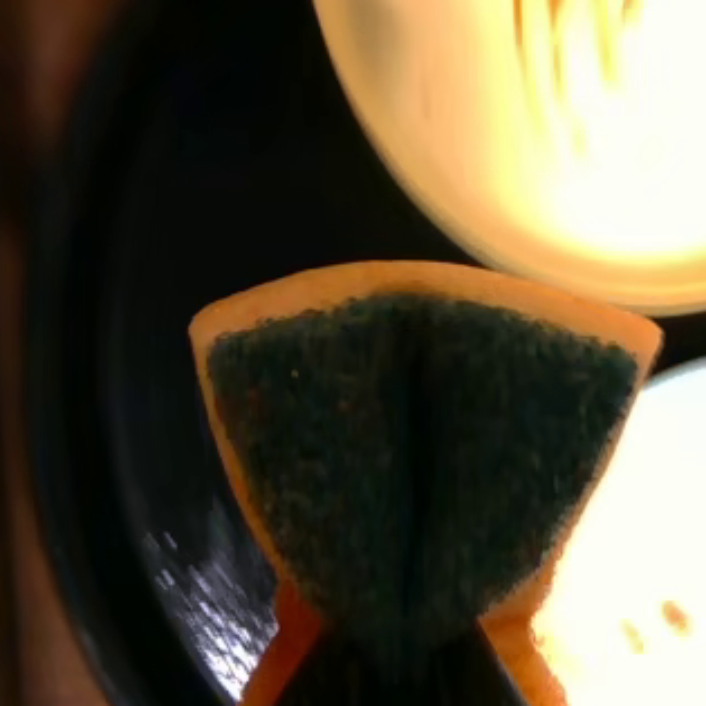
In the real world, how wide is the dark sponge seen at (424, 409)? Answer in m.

It measures about 0.043 meters.

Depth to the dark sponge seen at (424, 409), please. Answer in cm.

Depth: 7.8 centimeters.

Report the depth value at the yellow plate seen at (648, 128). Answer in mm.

Approximately 200 millimeters.

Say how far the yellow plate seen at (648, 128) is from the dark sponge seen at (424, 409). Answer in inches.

About 6.2 inches.

